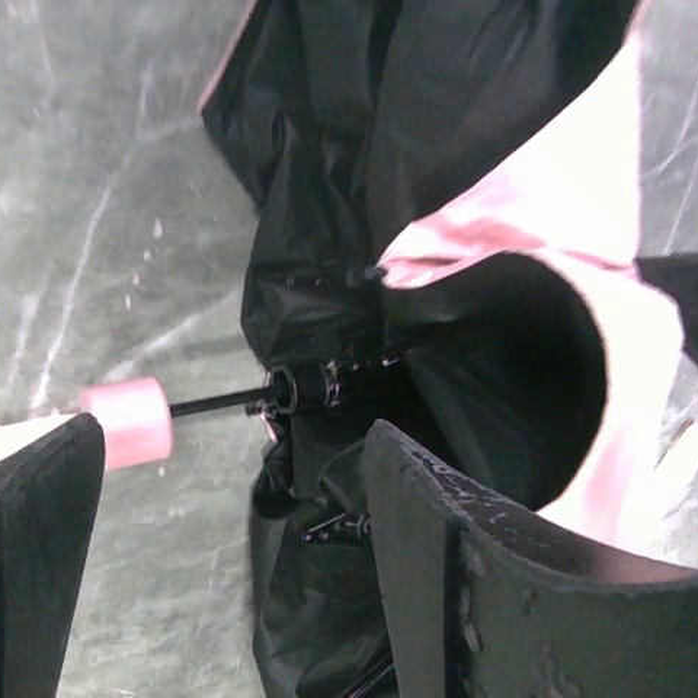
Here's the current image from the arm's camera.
<question>How far from the tips of my gripper is the thin black shaft at (249, 396)? Tell me briefly.</question>
<answer>117 millimeters.</answer>
